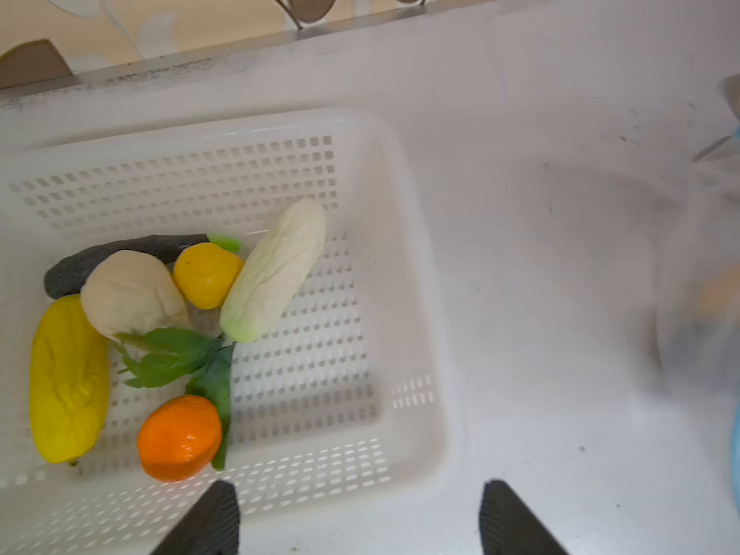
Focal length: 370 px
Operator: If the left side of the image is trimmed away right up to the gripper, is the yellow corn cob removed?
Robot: Yes.
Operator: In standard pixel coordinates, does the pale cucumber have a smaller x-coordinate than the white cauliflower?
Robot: No.
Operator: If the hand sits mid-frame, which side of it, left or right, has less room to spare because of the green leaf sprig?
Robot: Left.
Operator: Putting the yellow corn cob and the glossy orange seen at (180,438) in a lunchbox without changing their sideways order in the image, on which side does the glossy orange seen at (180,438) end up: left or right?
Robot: Right.
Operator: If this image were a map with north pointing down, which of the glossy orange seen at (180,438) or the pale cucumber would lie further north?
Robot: The glossy orange.
